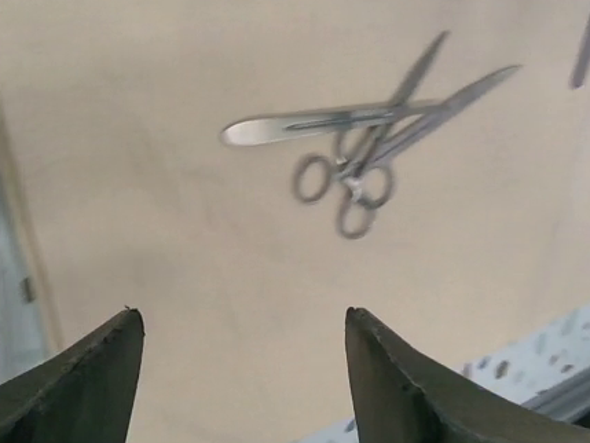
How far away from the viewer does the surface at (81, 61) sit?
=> 21.3 centimeters
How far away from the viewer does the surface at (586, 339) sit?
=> 46.7 centimeters
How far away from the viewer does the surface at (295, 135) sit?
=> 27.2 centimeters
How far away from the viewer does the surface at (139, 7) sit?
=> 22.0 centimeters
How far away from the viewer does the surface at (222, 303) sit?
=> 27.5 centimeters
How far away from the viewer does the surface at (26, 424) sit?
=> 7.4 centimeters
